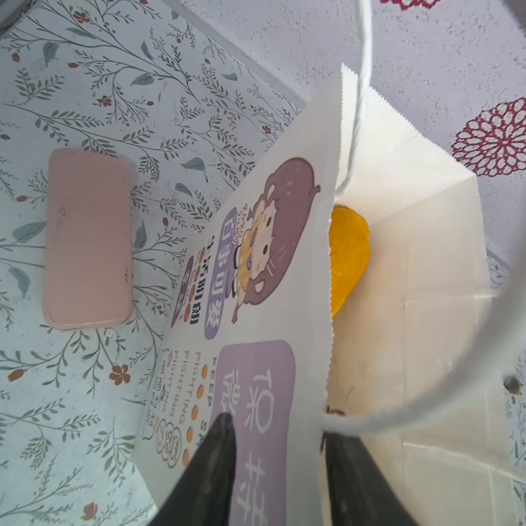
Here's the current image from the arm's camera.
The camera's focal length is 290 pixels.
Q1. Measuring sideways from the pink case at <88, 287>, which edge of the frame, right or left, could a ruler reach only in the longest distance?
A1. right

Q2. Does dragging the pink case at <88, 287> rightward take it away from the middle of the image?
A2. no

